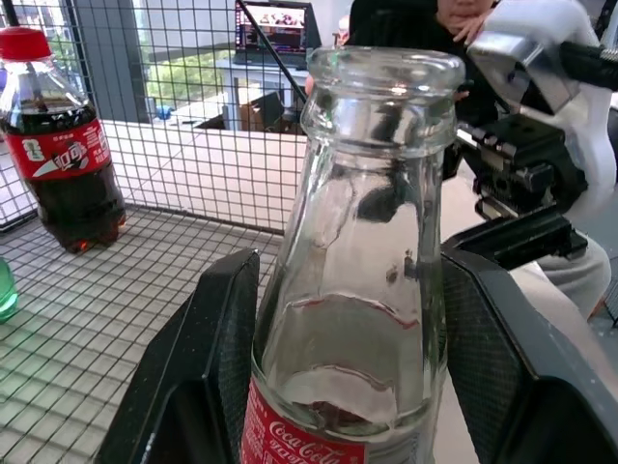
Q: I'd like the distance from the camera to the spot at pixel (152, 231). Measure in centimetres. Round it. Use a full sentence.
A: Measured from the camera, the spot at pixel (152, 231) is 34 centimeters away.
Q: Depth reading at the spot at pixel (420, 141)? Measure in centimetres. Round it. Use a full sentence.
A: The spot at pixel (420, 141) lies at roughly 8 centimeters from the camera.
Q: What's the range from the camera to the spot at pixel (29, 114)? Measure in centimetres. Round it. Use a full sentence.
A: The distance from the camera to the spot at pixel (29, 114) is 24 centimeters.
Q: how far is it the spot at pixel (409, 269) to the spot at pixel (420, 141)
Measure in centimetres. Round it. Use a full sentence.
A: The Euclidean distance from the spot at pixel (409, 269) to the spot at pixel (420, 141) measures 3 centimeters.
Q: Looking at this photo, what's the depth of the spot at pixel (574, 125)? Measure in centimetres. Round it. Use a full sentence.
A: From the lens, the spot at pixel (574, 125) is about 16 centimeters away.
